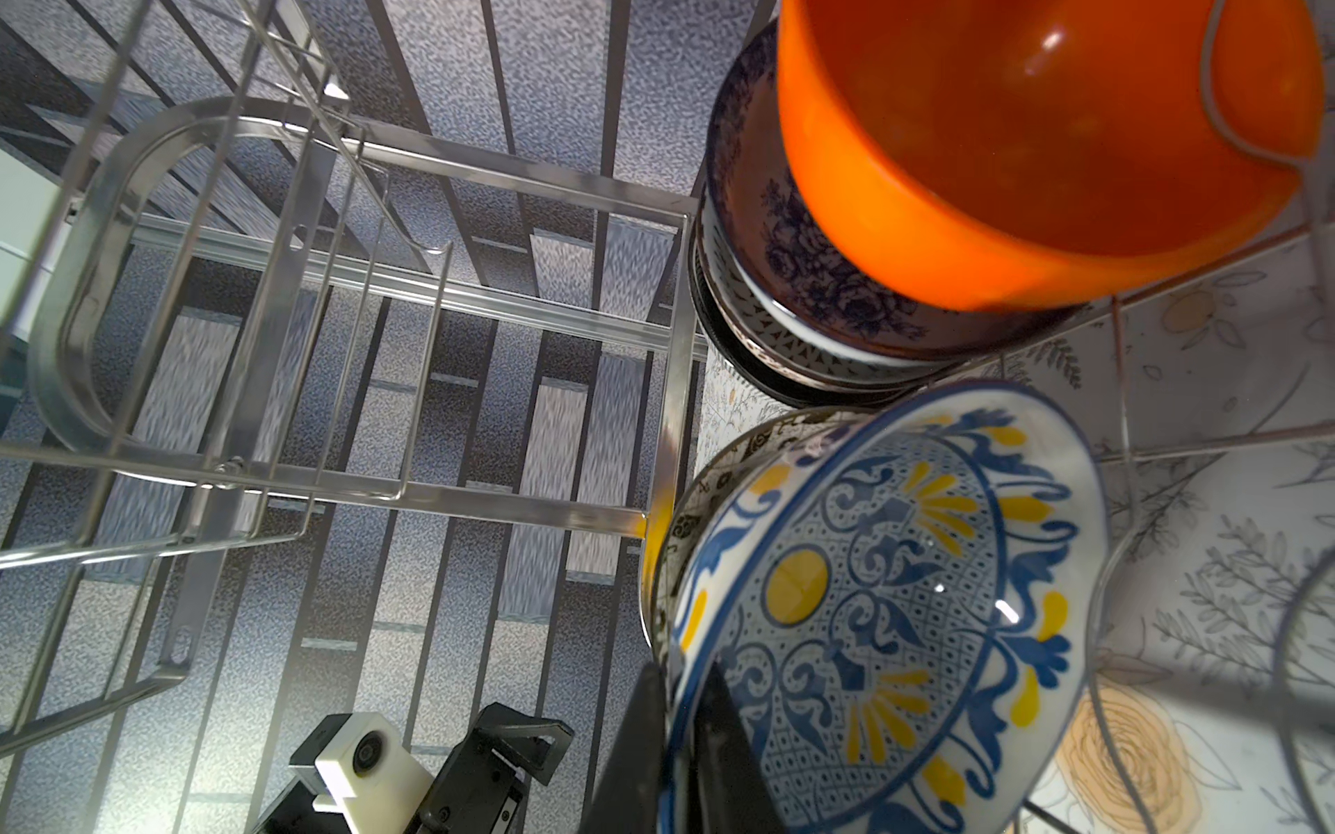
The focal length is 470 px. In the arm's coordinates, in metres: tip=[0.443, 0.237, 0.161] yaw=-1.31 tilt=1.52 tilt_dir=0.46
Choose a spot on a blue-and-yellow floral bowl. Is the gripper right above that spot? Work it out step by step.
Blue-and-yellow floral bowl: pixel (887, 583)
Going straight down, the gripper lands at: (1241, 760)
Offset right in the picture ≈ -0.010 m
Offset up in the picture ≈ 0.041 m
Picture right, in the arm's axes = (cos(yaw), sin(yaw)) = (cos(-1.31), sin(-1.31)) = (0.258, -0.966)
Picture up, in the arm's axes = (-sin(yaw), cos(yaw)) = (0.966, 0.258)
Move = offset right · picture right + offset up · picture up = -0.010 · (0.258, -0.966) + 0.041 · (0.966, 0.258) = (0.037, 0.020) m
New position = tip + move = (0.443, 0.237) + (0.037, 0.020) = (0.480, 0.257) m
Distance to move = √(0.037² + 0.020²) = 0.042 m
Lined up (within 0.02 m)? 0.042 ≥ 0.02, so no
